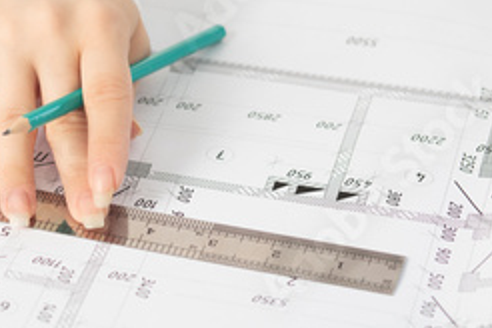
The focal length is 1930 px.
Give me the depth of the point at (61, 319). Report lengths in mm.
701 millimetres
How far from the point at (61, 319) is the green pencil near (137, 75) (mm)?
131 millimetres
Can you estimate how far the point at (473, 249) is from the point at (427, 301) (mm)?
31 millimetres
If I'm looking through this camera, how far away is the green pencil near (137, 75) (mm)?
782 millimetres
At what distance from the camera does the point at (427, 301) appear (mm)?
697 millimetres
